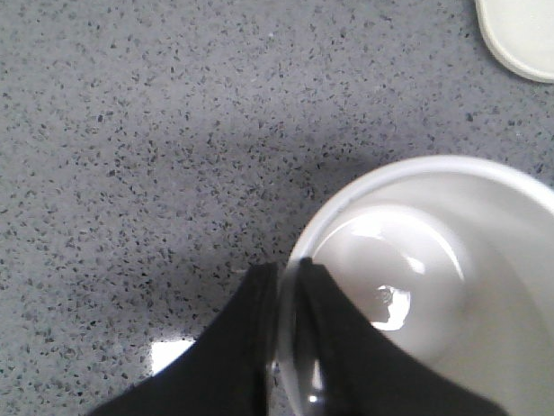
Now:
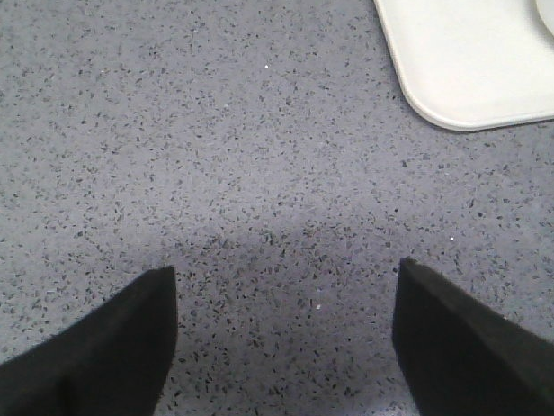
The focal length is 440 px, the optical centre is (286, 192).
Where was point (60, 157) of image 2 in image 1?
[89, 85]
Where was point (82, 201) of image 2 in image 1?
[114, 137]
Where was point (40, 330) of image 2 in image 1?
[76, 270]
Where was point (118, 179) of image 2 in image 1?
[151, 115]
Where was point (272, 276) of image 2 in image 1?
hidden
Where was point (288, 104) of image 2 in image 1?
[342, 36]
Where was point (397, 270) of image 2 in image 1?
hidden
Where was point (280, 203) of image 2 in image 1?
[325, 155]
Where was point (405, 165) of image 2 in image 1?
[470, 119]
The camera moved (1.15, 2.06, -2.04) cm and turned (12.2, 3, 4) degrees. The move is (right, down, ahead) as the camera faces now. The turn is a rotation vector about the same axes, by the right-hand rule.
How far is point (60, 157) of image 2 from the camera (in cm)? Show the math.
Match in image 1: (89, 85)
Lens distortion: small
With the camera's turn undone = (89, 85) rotated by (-12.2, -3, -4) degrees = (62, 194)
Shift in y = 194 - 157 = 37 px
Pixels from centre = 194 - 192 = 2 px
Depth = (focal length * move down - pixels from centre * move ahead) / shift = (440 * 2.06 - 2 * (-2.04)) / 37 = (906.4 - (-4.08)) / 37 = 910.48 / 37 = 24.6 cm
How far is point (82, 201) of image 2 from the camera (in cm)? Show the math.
Match in image 1: (114, 137)
Lens distortion: small
With the camera's turn undone = (114, 137) rotated by (-12.2, -3, -4) degrees = (87, 244)
Shift in y = 244 - 201 = 43 px
Pixels from centre = 244 - 192 = 52 px
Depth = (focal length * move down - pixels from centre * move ahead) / shift = (440 * 2.06 - 52 * (-2.04)) / 43 = (906.4 - (-106.08)) / 43 = 1012.48 / 43 = 23.5 cm
